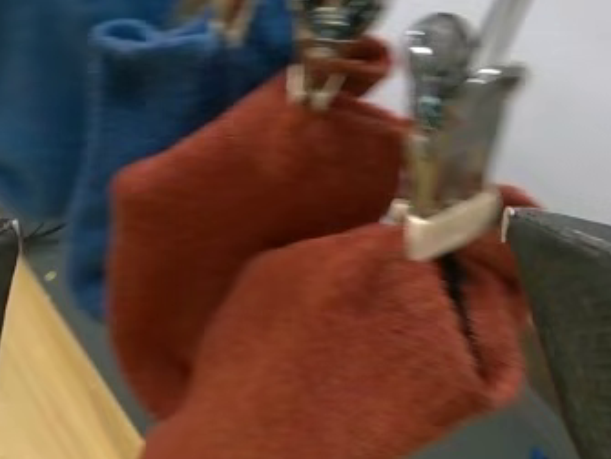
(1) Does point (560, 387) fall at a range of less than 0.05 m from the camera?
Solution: No.
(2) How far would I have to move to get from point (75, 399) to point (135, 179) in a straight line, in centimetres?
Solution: Best guess: 16.7 cm.
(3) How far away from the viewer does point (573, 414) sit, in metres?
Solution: Maybe 0.095 m.
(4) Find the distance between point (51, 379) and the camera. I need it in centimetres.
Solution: 33.4 cm from the camera.
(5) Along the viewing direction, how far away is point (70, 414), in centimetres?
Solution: 32.7 cm.
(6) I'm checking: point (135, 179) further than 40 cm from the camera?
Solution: No.
